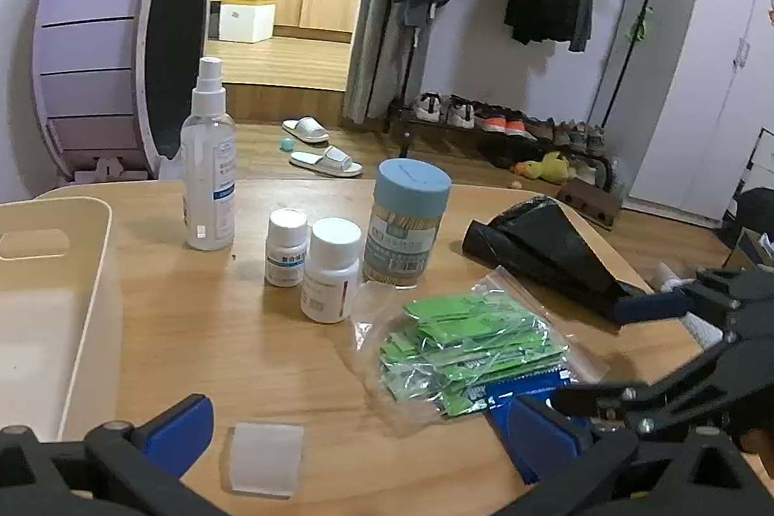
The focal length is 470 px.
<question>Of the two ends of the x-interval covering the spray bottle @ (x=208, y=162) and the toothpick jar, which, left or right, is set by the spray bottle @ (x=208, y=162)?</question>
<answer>left</answer>
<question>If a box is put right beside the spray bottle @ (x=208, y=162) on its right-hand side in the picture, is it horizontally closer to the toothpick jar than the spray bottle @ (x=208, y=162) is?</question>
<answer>yes</answer>
